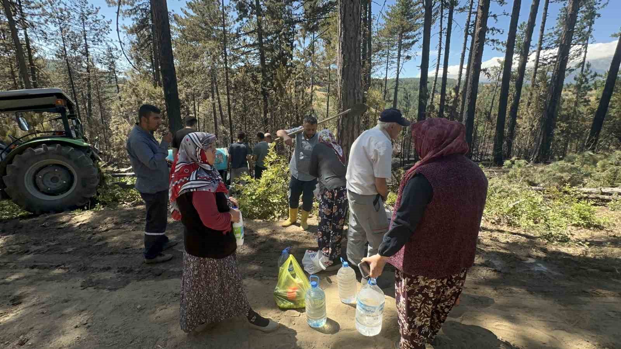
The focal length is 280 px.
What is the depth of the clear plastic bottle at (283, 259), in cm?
337.9
